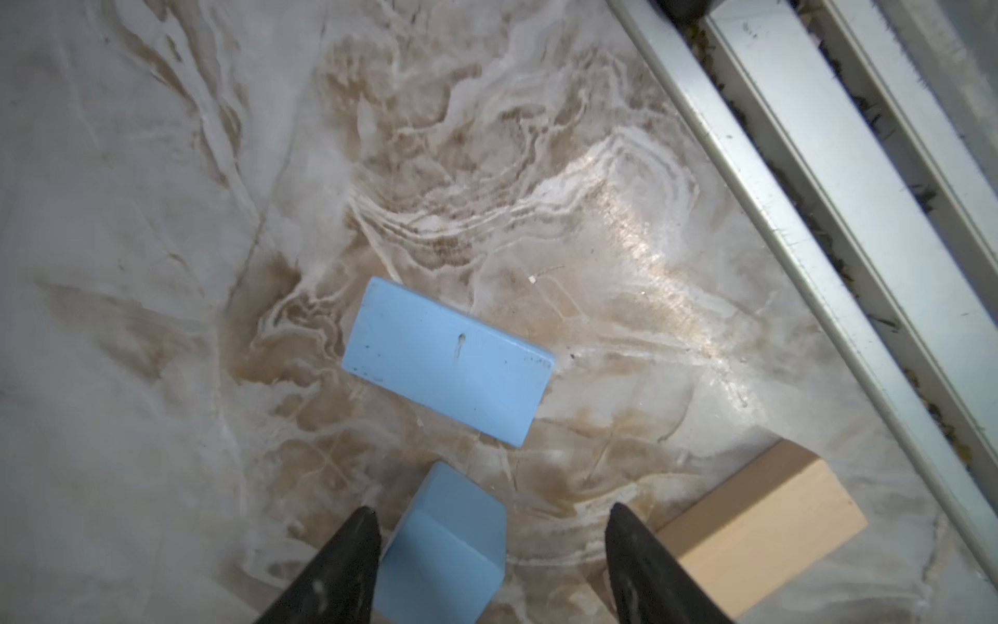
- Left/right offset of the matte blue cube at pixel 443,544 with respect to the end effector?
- 13 mm left.
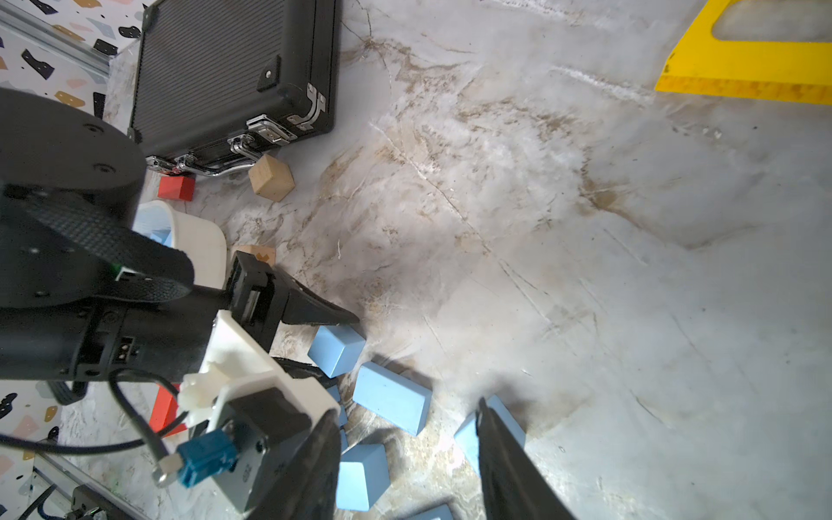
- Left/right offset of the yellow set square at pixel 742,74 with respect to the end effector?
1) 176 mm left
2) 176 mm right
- 2
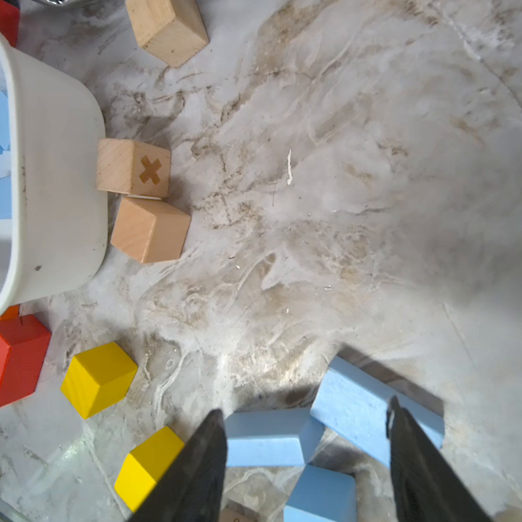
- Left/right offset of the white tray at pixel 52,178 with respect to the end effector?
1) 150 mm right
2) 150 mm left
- 2
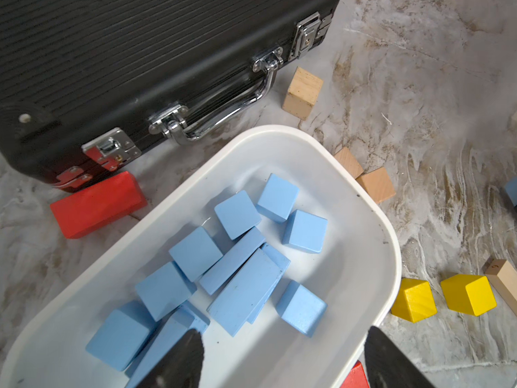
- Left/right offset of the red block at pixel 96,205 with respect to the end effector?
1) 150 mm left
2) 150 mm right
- 1
